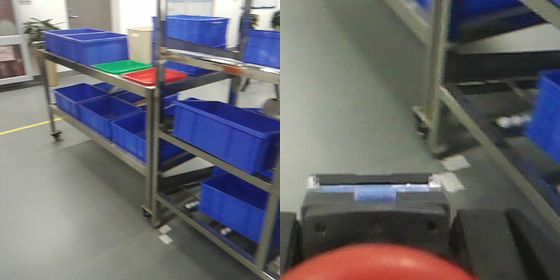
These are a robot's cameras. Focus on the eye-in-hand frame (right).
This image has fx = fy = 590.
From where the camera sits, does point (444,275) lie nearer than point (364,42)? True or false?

True.

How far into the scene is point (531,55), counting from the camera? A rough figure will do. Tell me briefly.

Roughly 5 ft from the viewpoint.

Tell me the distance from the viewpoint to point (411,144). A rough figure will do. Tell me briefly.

Depth: 6 ft.

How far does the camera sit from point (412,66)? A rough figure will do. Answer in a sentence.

The camera is 7 ft from point (412,66).

